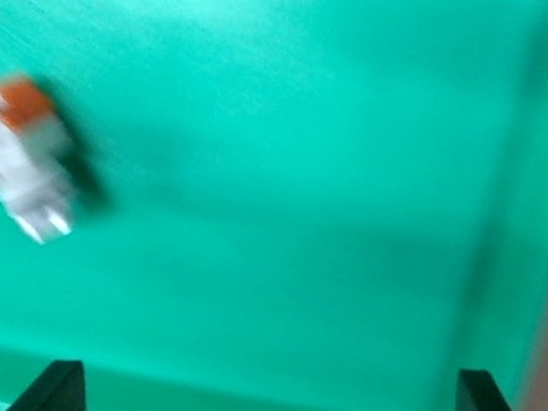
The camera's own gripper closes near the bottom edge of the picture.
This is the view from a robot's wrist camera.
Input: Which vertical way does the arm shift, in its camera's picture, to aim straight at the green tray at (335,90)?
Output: Up.
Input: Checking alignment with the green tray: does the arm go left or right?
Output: Right.
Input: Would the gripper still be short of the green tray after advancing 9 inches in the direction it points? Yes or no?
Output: No.
